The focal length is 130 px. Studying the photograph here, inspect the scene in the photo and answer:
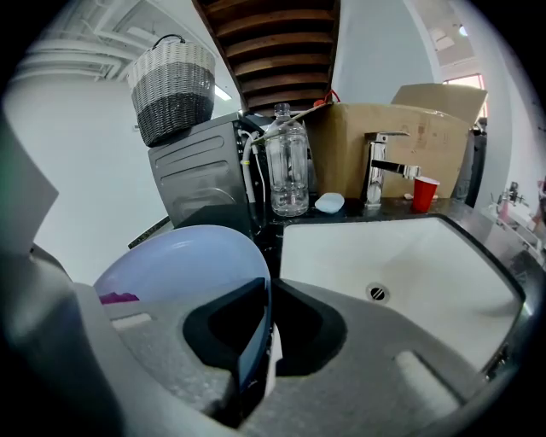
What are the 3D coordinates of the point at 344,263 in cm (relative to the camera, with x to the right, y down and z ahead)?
(10.8, 6.8, 17.0)

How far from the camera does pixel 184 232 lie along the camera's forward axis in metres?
0.190

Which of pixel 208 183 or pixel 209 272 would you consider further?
pixel 208 183

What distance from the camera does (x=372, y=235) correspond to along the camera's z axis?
20.6cm

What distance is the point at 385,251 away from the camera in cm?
16.8

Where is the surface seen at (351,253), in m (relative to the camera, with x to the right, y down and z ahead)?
(0.129, 0.057, 0.182)

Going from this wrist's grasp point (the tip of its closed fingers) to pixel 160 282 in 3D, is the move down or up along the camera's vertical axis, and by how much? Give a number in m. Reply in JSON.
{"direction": "down", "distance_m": 0.049}

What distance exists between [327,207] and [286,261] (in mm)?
153

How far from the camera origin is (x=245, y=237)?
16.1 cm

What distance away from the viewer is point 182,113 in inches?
13.81

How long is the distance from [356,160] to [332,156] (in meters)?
0.080

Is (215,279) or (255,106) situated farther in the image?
(255,106)

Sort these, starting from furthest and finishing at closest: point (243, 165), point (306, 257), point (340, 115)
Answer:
point (243, 165) > point (340, 115) > point (306, 257)

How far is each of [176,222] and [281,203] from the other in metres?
0.669

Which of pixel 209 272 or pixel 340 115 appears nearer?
pixel 209 272

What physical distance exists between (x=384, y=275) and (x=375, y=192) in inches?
8.25

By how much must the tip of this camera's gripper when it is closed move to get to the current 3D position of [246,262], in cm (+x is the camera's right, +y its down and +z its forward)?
(-2.3, 0.2, 4.5)

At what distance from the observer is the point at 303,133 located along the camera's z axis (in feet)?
0.681

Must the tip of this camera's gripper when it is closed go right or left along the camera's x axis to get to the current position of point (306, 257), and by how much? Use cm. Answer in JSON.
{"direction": "right", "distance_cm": 6.2}

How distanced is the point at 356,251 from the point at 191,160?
2.026 ft

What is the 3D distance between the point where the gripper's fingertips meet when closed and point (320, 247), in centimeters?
13.4

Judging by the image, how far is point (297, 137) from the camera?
0.207 metres

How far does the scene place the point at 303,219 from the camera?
265 mm

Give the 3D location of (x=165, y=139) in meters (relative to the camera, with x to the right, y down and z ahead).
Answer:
(-0.451, -0.333, 0.410)

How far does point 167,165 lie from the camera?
485 millimetres

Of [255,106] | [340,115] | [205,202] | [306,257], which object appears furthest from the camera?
[255,106]

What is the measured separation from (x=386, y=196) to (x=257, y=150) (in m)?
0.469
